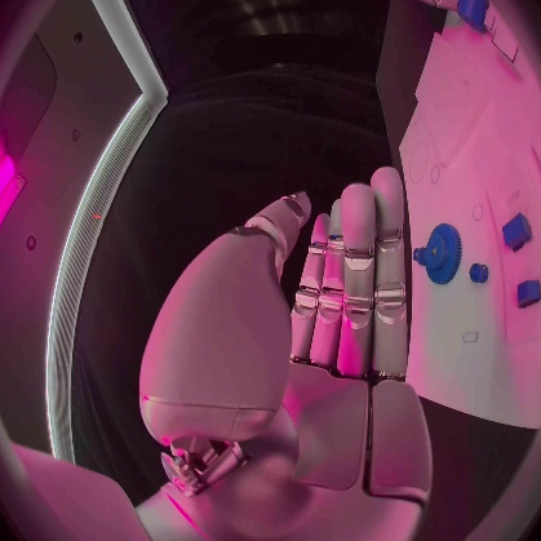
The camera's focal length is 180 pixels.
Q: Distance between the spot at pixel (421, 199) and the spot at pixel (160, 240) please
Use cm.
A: 91.1
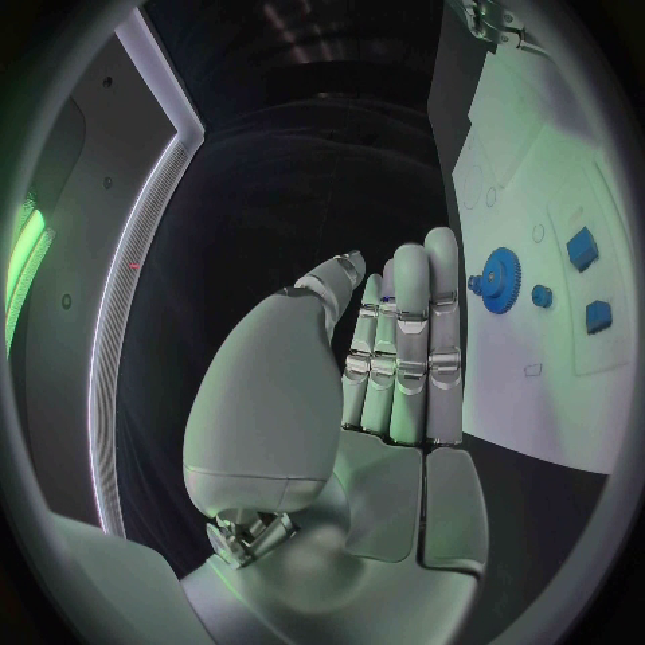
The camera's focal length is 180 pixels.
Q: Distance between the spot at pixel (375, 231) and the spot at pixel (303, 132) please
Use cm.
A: 63.1
